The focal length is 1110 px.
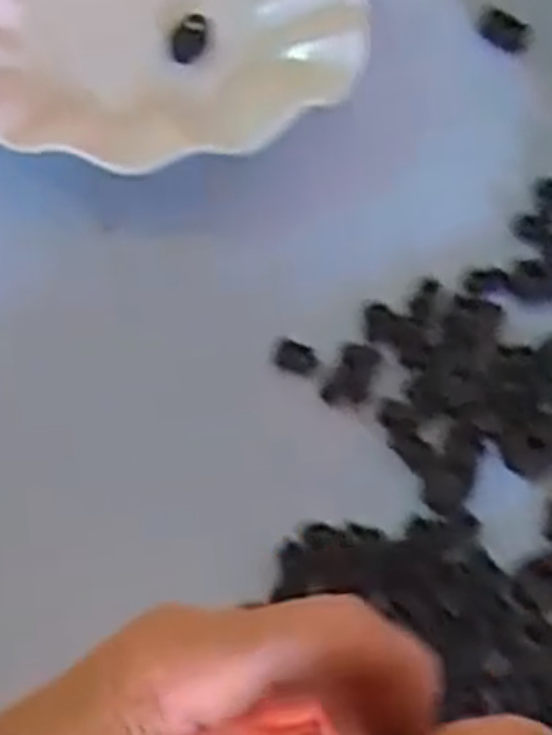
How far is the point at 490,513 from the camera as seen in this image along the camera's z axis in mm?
363

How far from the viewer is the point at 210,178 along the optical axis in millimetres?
422

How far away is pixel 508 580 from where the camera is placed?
0.35 metres

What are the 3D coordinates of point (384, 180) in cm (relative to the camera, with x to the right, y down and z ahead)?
(4.1, -7.1, 43.0)

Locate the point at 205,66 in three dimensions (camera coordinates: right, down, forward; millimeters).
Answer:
(-30, -125, 464)

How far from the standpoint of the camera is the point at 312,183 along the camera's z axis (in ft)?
1.41

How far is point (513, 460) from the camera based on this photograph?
377mm

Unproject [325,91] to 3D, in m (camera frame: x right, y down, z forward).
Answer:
(0.019, -0.107, 0.436)

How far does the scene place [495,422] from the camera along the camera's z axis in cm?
38.1

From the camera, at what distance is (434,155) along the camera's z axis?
0.43 m

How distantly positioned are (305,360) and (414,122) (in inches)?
4.10

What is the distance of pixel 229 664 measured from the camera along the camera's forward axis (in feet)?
0.83

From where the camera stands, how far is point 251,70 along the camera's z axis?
0.46 metres
